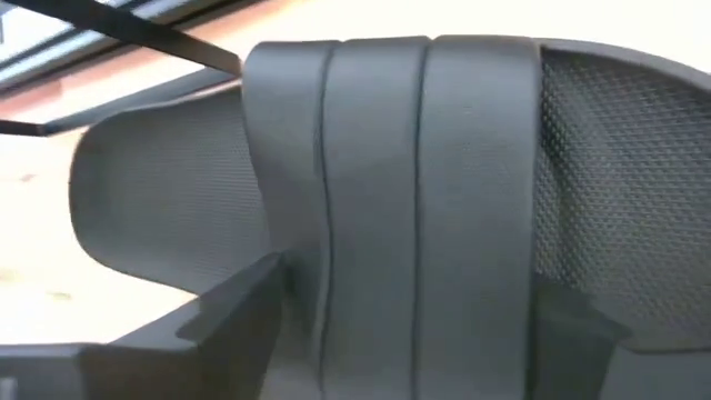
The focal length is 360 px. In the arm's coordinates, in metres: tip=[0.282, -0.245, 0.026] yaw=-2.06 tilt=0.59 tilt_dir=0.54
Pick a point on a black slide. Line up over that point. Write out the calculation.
Black slide: pixel (422, 167)
Spot straight below the gripper: (389, 264)
Gap right in the picture ≈ 0.015 m
Gap up in the picture ≈ 0.029 m
Picture right, in the arm's axes = (cos(yaw), sin(yaw)) = (cos(-2.06), sin(-2.06)) = (-0.470, -0.883)
Picture up, in the arm's axes = (-sin(yaw), cos(yaw)) = (0.883, -0.470)
Move = gap right * picture right + gap up * picture up = 0.015 * (-0.470, -0.883) + 0.029 * (0.883, -0.470) = (0.019, -0.027) m
Target = tip + move = (0.282, -0.245) + (0.019, -0.027) = (0.301, -0.272) m
Length of the move = sqrt(0.019^2 + (-0.027)^2) = 0.033 m
Already lined up (within 0.02 m)? 0.033 >= 0.02, so no
